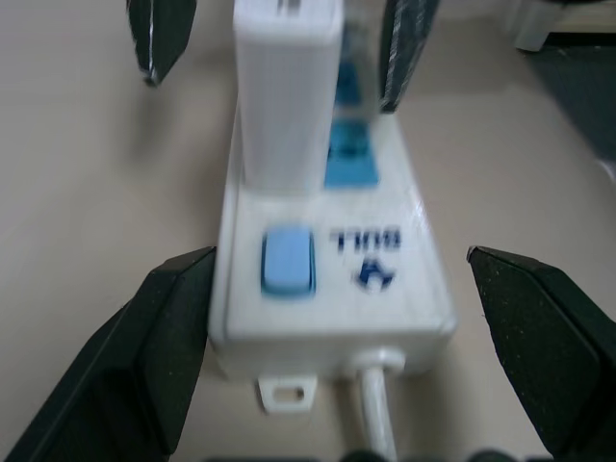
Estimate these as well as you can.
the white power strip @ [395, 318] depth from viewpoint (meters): 0.089
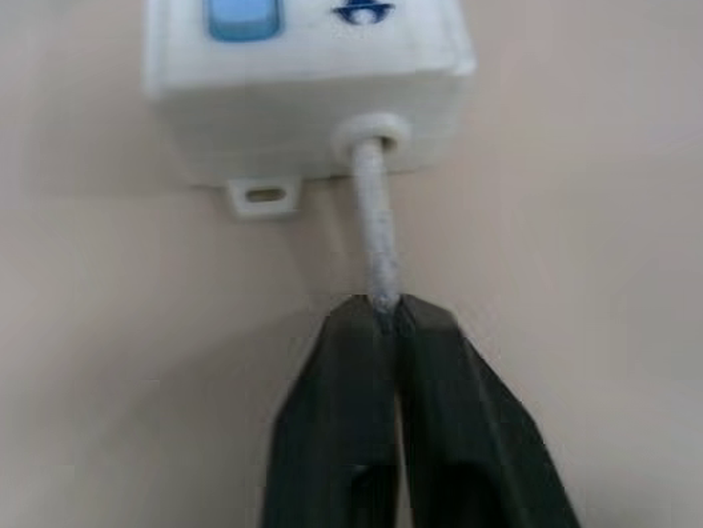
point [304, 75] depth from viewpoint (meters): 0.091
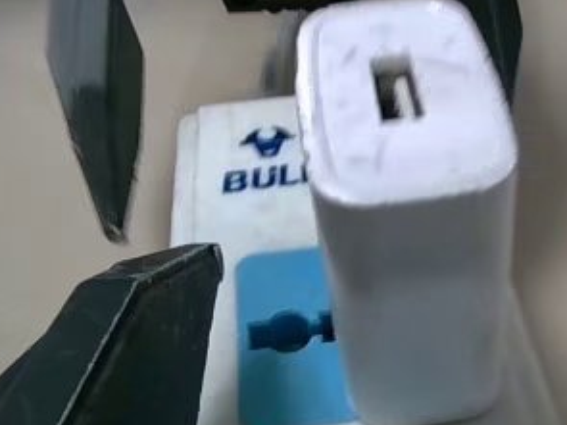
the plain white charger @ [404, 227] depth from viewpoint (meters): 0.085
